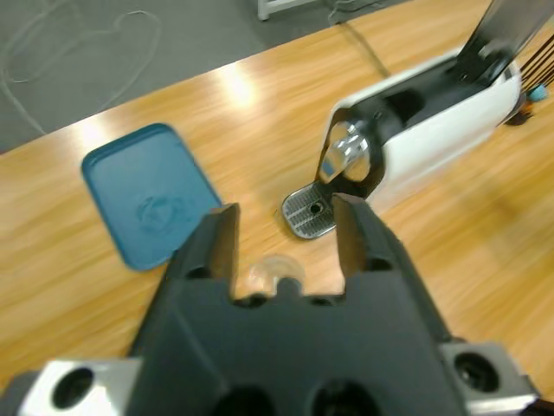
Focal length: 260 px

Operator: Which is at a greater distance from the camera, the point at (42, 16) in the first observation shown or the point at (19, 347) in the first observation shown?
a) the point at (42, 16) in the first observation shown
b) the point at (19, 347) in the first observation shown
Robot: a)
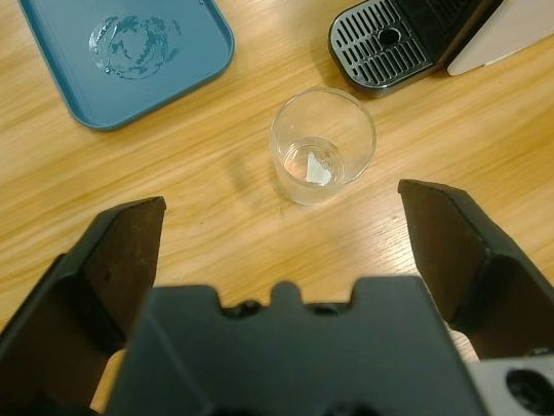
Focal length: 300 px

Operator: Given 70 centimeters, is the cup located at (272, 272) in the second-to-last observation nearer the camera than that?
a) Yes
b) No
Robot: a)
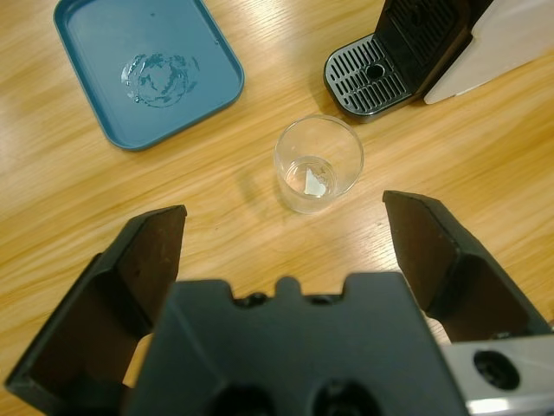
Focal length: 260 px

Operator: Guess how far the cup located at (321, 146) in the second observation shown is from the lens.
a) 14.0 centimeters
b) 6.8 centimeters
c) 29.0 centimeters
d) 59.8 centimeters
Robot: c)
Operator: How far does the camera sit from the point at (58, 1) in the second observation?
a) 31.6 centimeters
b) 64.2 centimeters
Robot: a)
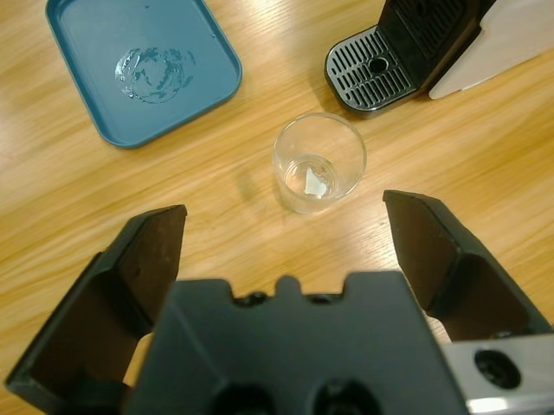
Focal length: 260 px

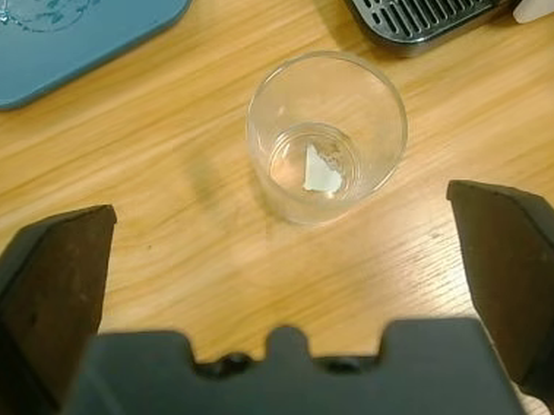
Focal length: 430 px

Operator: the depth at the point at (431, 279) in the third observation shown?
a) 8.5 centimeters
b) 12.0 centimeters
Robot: a)
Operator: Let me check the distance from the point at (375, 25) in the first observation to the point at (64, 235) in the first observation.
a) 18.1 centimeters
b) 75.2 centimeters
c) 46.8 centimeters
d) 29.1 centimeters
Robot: b)
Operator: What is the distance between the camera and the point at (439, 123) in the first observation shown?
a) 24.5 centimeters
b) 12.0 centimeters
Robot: a)
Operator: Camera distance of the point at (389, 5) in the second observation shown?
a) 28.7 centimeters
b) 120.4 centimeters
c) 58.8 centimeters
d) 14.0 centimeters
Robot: a)
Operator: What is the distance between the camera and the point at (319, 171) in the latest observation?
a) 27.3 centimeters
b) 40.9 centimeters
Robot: a)
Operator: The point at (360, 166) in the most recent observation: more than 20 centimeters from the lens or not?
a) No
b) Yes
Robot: b)
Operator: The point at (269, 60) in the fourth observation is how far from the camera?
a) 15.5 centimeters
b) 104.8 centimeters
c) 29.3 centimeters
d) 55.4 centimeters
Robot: c)
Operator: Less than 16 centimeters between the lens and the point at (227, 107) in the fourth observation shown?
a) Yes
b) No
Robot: b)
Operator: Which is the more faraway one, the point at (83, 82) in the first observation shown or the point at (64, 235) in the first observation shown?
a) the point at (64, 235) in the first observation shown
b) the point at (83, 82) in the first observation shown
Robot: b)
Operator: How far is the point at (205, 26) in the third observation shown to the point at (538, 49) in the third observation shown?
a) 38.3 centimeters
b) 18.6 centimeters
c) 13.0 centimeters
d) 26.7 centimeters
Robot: a)
